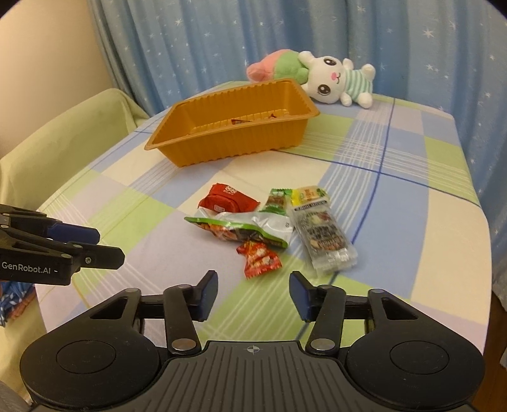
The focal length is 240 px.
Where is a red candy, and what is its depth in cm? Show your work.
Location: (222, 198)
Opposite edges: (208, 194), (255, 208)
Apparent span = √((255 - 208)² + (208 - 194)²) = 49 px
Physical span ≈ 5.8 cm
Distance = focal length · physical span / apparent span = 240 · 5.8 / 49 = 28.4 cm
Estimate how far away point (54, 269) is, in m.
0.106
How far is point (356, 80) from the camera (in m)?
0.440
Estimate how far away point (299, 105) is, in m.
0.378
